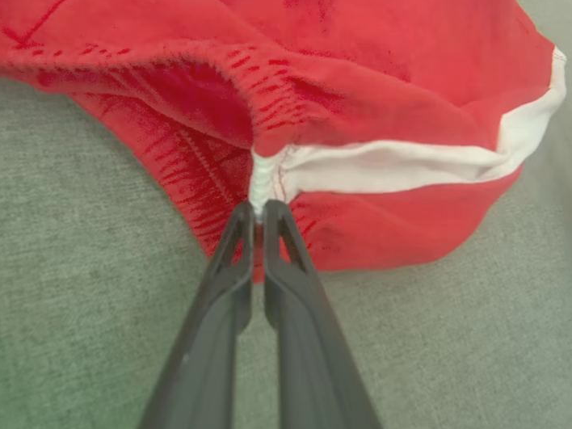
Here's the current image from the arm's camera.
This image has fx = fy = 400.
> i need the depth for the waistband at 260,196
10.7cm
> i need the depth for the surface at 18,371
9.1cm
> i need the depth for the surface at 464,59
20.2cm
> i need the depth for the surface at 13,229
9.9cm
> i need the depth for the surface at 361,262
14.2cm
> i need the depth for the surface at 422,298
16.2cm
